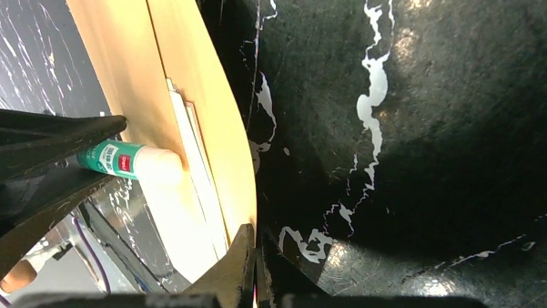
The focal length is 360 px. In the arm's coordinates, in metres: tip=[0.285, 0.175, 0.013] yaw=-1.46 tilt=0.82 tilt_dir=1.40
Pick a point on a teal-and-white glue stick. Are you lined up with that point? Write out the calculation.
Teal-and-white glue stick: pixel (126, 159)
Spot straight below the gripper: (267, 223)
Offset right in the picture ≈ -0.080 m
Offset up in the picture ≈ 0.006 m
Picture right, in the arm's axes = (cos(yaw), sin(yaw)) = (cos(-1.46), sin(-1.46)) = (0.111, -0.994)
Picture up, in the arm's axes = (-sin(yaw), cos(yaw)) = (0.994, 0.111)
Move = offset right × picture right + offset up × picture up = -0.080 × (0.111, -0.994) + 0.006 × (0.994, 0.111) = (-0.003, 0.080) m
Goal = tip + move = (0.285, 0.175) + (-0.003, 0.080) = (0.282, 0.255) m
Distance to move = √((-0.003)² + 0.080²) = 0.080 m
Lined up (within 0.02 m)? 0.080 ≥ 0.02, so no
